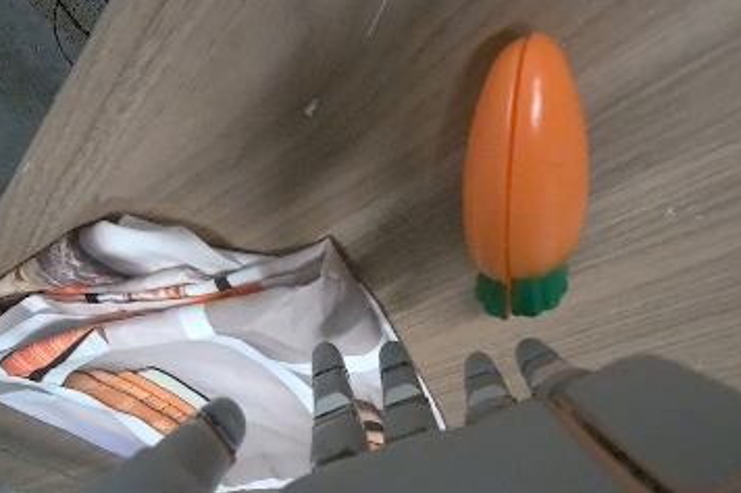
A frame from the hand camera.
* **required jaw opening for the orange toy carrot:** 1.4 inches
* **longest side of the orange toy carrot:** 3.5 inches
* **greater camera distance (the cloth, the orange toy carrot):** the cloth
